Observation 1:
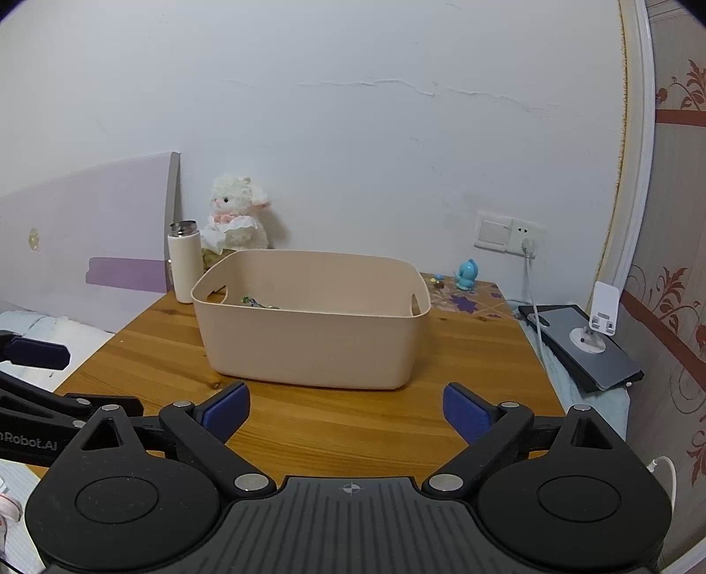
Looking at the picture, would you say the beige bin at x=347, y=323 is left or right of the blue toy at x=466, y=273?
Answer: left
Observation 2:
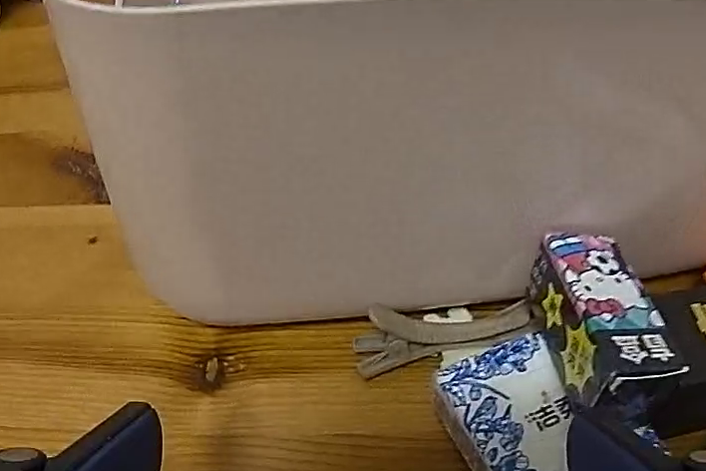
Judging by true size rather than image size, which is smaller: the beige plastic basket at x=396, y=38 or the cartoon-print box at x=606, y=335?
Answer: cartoon-print box
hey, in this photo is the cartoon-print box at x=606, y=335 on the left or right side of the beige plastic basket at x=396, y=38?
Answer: right
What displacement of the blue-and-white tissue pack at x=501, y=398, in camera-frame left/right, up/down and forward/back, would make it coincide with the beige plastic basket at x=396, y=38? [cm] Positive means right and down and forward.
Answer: (-3.0, -8.3, -4.3)
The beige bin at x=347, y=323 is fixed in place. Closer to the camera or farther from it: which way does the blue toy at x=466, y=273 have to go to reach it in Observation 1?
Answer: closer
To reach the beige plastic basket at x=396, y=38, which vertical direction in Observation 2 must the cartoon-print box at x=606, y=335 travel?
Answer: up
